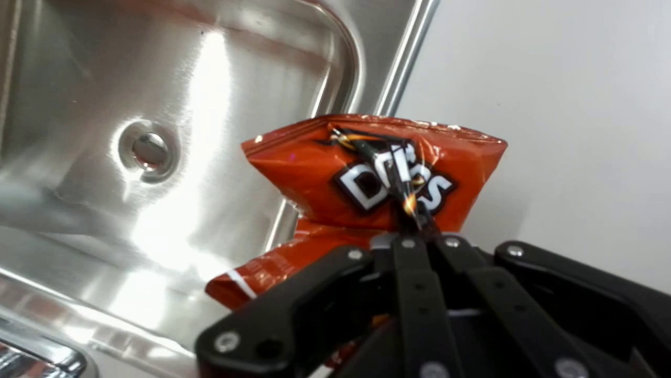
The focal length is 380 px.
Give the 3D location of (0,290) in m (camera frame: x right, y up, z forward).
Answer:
(-0.324, -0.101, 0.366)

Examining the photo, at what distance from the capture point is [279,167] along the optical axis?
0.529 feet

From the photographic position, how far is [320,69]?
1.190 ft

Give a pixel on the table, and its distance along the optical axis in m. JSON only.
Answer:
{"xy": [550, 79], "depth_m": 0.253}

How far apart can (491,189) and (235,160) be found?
0.255m

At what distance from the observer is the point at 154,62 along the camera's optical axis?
1.302ft

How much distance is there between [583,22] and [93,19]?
0.442m

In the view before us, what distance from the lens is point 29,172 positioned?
17.22 inches

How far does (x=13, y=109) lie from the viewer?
0.422 metres

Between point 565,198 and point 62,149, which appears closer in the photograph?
point 565,198

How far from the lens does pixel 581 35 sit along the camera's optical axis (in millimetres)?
246

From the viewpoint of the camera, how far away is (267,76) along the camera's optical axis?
1.245ft

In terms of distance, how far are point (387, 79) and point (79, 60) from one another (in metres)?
0.344

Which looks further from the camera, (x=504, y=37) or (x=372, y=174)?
(x=504, y=37)

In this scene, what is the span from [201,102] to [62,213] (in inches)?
8.33

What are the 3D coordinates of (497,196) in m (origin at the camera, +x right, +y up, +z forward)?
(0.112, -0.008, 0.271)

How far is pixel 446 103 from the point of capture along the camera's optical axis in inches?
10.43

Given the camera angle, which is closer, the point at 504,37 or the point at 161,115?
the point at 504,37
